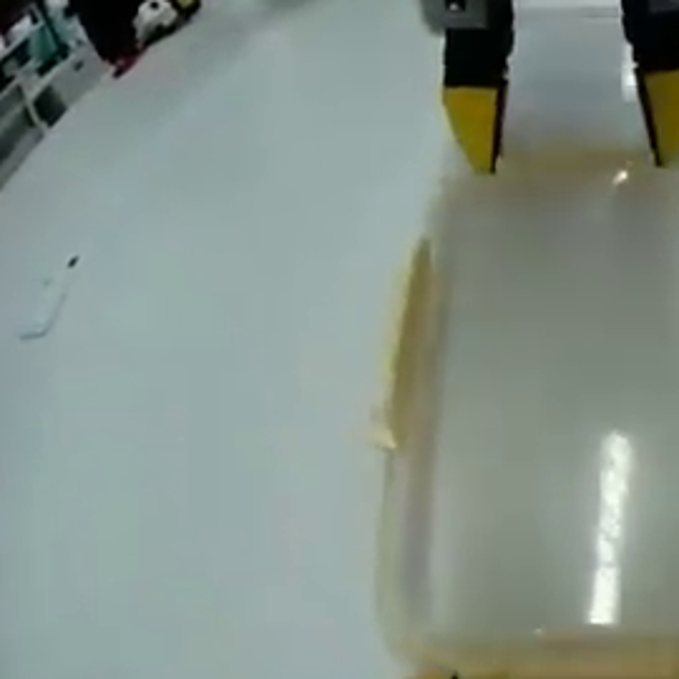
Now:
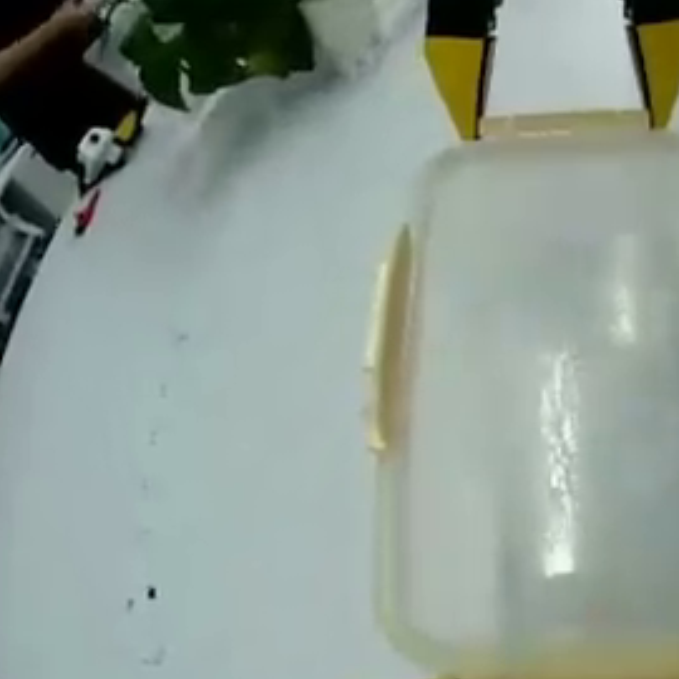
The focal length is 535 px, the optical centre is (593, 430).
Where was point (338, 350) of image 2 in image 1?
[348, 66]
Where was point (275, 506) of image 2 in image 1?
[236, 160]
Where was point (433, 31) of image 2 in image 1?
moved
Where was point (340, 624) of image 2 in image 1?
[252, 230]
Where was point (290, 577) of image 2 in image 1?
[222, 205]
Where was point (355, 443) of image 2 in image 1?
[339, 107]
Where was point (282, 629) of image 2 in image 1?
[187, 251]
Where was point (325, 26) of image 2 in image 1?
out of view
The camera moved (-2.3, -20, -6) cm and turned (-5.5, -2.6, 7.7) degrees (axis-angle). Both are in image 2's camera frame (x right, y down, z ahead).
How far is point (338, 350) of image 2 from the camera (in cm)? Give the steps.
In image 1: (348, 66)
Lens distortion: too large to triangulate
Depth ~ 32.0 cm
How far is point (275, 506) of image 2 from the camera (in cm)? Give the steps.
In image 1: (236, 160)
Lens distortion: too large to triangulate
Depth ~ 28.7 cm
